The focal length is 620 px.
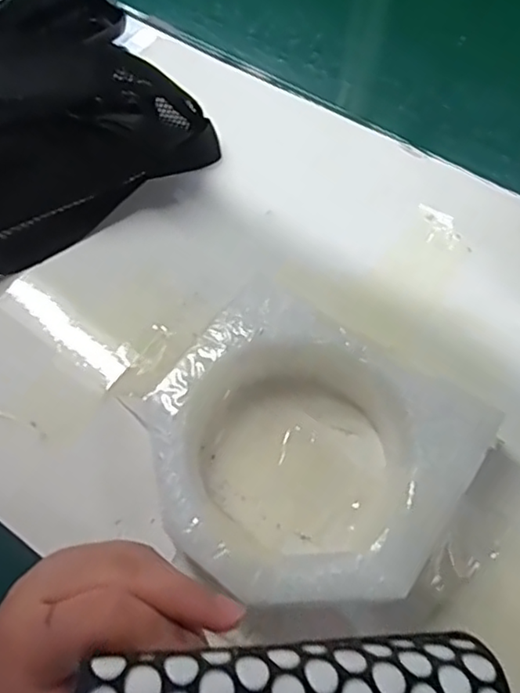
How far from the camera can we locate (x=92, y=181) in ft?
1.290

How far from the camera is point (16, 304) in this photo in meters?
0.373

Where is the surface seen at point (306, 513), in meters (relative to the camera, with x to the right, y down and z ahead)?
(0.023, 0.082, 0.329)

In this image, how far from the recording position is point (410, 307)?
0.372m

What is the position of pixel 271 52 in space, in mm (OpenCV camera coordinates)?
(10, -245, 491)

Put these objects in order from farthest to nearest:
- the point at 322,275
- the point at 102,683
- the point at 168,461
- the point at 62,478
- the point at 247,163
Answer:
the point at 247,163, the point at 322,275, the point at 62,478, the point at 168,461, the point at 102,683

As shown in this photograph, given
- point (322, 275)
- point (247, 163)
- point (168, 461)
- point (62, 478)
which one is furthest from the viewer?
point (247, 163)

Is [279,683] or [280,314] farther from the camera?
[280,314]

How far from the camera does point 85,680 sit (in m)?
0.194

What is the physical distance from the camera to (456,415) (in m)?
0.309

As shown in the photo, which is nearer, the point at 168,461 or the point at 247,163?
the point at 168,461

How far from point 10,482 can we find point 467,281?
0.287m

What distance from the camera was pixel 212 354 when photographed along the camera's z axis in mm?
327

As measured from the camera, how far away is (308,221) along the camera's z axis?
0.414 meters

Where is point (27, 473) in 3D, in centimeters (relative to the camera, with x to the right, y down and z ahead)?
(-12.2, 6.5, 33.6)

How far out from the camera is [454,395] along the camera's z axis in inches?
12.45

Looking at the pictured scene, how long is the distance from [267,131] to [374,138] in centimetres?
7.9

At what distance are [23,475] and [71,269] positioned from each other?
127 mm

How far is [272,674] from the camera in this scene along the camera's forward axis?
0.207 meters

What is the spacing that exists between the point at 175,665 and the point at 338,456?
15.9 cm

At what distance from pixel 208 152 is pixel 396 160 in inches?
5.27

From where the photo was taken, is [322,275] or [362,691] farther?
[322,275]

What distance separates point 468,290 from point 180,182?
0.668ft
